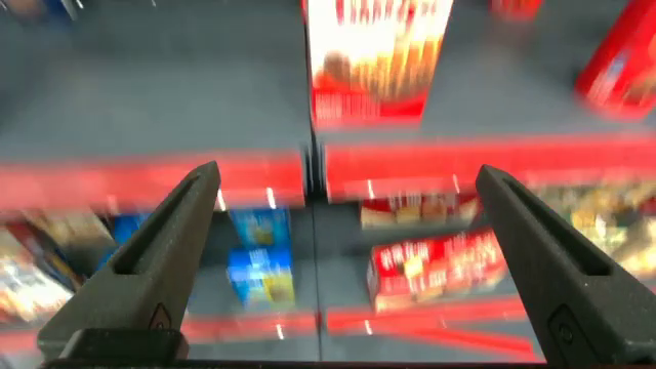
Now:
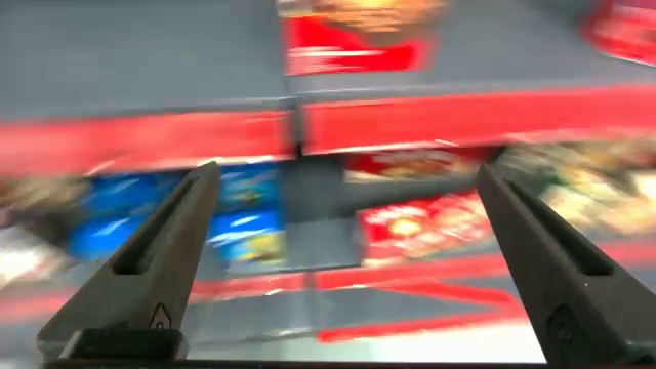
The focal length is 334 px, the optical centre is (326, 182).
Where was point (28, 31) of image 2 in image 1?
[85, 86]
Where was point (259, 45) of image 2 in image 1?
[283, 99]
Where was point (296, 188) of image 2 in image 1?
[308, 228]
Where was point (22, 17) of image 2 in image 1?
[81, 75]
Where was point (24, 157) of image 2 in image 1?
[71, 194]
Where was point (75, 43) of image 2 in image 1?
[123, 96]
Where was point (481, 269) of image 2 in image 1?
[492, 313]
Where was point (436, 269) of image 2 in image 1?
[446, 312]
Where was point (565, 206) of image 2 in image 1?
hidden
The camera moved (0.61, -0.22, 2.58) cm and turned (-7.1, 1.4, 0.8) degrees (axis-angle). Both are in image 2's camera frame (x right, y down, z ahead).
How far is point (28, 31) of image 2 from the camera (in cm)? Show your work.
Match in image 1: (85, 86)
Lens distortion: small
With the camera's turn undone = (85, 86) rotated by (7.1, -1.4, -0.8) degrees = (59, 41)
Parallax in x = 59 - 28 = 31 px
Pixels from centre = 59 - 326 = -267 px
Depth = (focal length * move right - pixels from centre * move ahead) / parallax = (334 * 0.61 - (-267) * 2.58) / 31 = (203.74 - (-688.86)) / 31 = 892.6 / 31 = 28.8 cm
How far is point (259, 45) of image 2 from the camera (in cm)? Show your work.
Match in image 1: (283, 99)
Lens distortion: small
With the camera's turn undone = (283, 99) rotated by (7.1, -1.4, -0.8) degrees = (271, 54)
Parallax in x = 271 - 259 = 12 px
Pixels from centre = 271 - 326 = -55 px
Depth = (focal length * move right - pixels from centre * move ahead) / parallax = (334 * 0.61 - (-55) * 2.58) / 12 = (203.74 - (-141.9)) / 12 = 345.64 / 12 = 28.8 cm
